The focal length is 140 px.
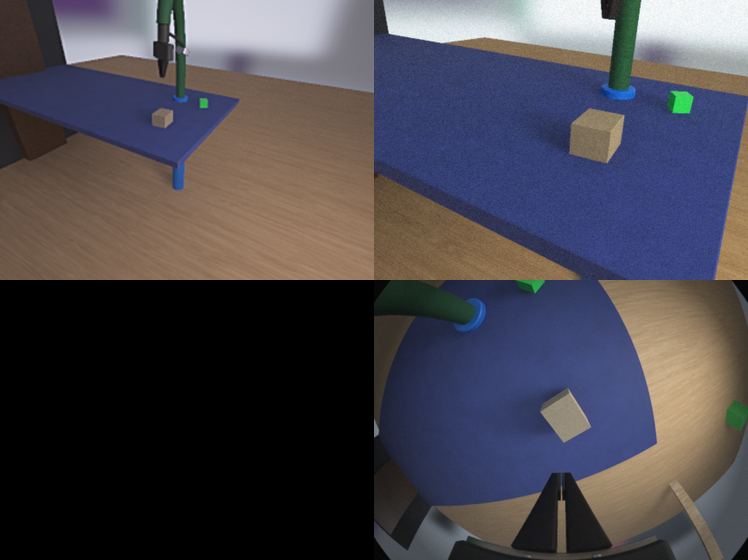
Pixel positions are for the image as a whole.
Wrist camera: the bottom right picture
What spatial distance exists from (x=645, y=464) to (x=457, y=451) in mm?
1675

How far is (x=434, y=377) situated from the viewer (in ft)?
0.87

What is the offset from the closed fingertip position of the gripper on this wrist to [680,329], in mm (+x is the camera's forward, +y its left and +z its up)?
(611, -1121, 905)

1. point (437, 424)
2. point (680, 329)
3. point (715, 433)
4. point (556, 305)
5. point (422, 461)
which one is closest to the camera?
point (556, 305)

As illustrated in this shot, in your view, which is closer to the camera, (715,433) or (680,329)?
(680,329)

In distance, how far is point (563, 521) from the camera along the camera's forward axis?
178.1 centimetres

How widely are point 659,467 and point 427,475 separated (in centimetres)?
219.5

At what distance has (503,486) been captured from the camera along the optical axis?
422 millimetres

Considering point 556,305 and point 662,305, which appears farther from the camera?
point 662,305

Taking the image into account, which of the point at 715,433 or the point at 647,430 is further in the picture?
the point at 715,433

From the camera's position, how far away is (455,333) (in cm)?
22.6

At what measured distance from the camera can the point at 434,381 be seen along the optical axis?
0.27 m

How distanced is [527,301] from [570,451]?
0.38 meters

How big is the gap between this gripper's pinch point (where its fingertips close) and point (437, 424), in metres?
0.46

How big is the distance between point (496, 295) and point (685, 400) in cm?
165.4

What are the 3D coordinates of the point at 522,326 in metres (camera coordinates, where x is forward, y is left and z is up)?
(0.237, 0.081, 0.198)

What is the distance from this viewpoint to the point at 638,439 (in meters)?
0.35

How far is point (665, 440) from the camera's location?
3.894 ft

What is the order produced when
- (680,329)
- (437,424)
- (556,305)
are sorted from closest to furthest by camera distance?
1. (556,305)
2. (437,424)
3. (680,329)

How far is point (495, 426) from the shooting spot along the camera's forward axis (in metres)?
0.33

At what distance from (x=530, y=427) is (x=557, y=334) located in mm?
223

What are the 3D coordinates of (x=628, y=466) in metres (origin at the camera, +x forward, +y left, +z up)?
(1.305, -0.732, -0.510)

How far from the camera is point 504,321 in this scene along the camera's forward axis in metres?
0.23

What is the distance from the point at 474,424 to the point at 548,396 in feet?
0.73

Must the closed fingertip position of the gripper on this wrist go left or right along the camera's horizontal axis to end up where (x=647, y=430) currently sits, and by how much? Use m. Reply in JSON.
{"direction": "right", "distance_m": 0.244}

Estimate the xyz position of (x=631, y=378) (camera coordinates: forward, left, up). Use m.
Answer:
(0.281, -0.166, 0.098)

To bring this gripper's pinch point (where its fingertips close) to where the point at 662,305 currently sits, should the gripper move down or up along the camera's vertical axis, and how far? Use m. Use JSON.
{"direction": "up", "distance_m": 1.057}
